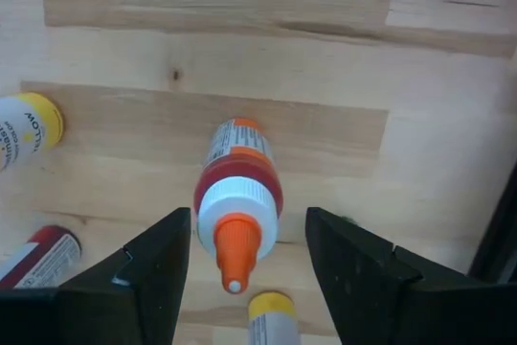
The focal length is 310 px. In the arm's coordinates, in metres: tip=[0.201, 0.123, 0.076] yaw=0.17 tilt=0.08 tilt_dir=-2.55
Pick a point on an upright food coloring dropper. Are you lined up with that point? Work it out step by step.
Upright food coloring dropper: at (238, 207)
Going straight down, the gripper lands at: (255, 224)
Error right in the image: about -0.005 m
Error up in the image: about 0.011 m
Image right, in the arm's axes = (cos(yaw), sin(yaw)) = (cos(0.17), sin(0.17)) = (0.986, 0.169)
Image up, in the arm's axes = (-sin(yaw), cos(yaw)) = (-0.169, 0.986)
Move = error right * image right + error up * image up = -0.005 * (0.986, 0.169) + 0.011 * (-0.169, 0.986) = (-0.007, 0.010) m
Goal = tip + move = (0.201, 0.123) + (-0.007, 0.010) = (0.194, 0.133) m
Length of the move = sqrt((-0.007)^2 + 0.010^2) = 0.012 m
Lined up (within 0.02 m)? 0.012 < 0.02, so yes
